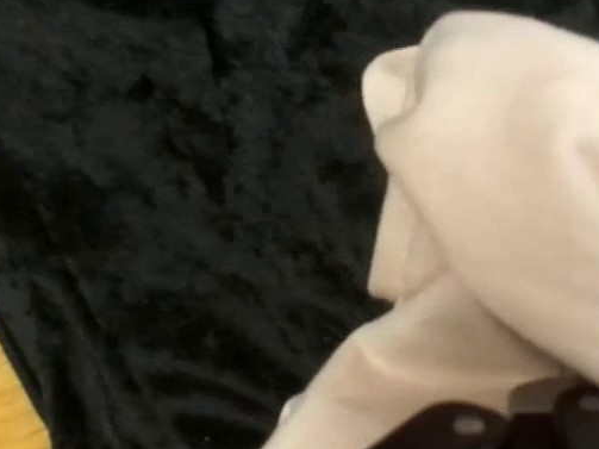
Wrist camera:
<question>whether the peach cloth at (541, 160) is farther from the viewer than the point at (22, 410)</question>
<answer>No</answer>
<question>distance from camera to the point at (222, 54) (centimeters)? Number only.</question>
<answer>23.3</answer>
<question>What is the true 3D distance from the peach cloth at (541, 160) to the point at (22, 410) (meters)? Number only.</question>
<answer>0.198</answer>
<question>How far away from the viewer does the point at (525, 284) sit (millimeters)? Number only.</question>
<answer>130</answer>
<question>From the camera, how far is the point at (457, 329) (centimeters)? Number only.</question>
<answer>14.1</answer>
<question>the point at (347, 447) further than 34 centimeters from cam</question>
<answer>No</answer>
